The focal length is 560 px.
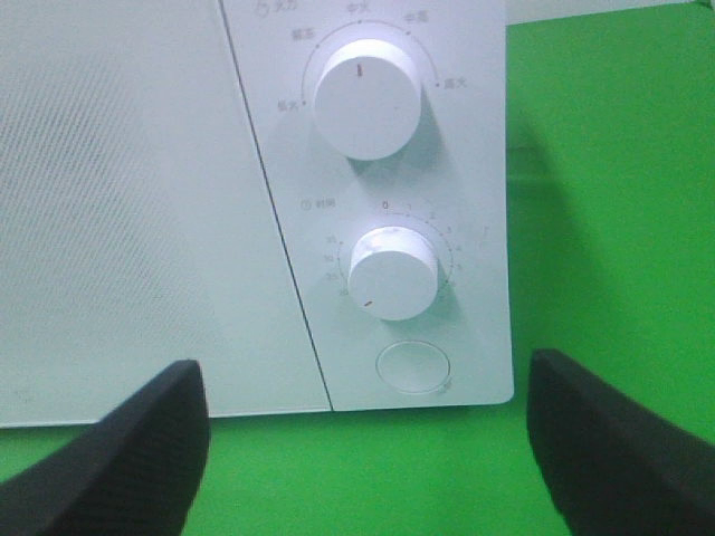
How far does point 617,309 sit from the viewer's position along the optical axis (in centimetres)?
33.9

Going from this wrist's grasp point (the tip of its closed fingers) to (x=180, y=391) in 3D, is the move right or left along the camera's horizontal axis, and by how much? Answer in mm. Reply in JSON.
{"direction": "left", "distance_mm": 34}

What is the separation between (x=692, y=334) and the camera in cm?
31.4

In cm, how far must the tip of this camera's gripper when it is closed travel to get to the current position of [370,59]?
10.6

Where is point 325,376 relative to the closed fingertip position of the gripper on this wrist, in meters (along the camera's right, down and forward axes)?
(-0.016, 0.033, 0.157)

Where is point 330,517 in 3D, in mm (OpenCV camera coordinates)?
(-12, 119, 249)

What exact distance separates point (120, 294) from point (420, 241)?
0.139 meters

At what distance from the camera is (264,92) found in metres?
0.198

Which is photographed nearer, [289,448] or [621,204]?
[289,448]

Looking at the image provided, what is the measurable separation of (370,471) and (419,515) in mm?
32

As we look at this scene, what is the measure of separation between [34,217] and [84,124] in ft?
0.171

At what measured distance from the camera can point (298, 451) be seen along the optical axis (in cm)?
28.1

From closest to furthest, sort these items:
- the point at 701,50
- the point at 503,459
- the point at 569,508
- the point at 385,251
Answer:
the point at 569,508, the point at 385,251, the point at 503,459, the point at 701,50

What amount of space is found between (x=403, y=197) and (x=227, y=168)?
0.227 ft

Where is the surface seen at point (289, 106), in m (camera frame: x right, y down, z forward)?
(-0.024, -0.051, 0.200)

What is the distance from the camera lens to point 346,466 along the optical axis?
0.271 meters

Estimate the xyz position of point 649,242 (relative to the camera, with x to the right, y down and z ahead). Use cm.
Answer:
(20.4, -0.3, 39.3)

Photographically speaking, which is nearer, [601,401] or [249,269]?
[601,401]

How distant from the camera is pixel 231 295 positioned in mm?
252

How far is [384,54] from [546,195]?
0.324 m

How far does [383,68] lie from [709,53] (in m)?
0.720

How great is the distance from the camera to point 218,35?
18.9 cm

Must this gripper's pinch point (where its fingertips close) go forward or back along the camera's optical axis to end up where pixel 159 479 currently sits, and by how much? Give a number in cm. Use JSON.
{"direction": "back", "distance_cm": 2.2}

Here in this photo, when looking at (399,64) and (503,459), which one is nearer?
(399,64)

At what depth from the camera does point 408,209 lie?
0.725 ft

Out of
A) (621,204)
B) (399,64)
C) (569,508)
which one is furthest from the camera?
(621,204)

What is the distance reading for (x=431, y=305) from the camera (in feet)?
0.813
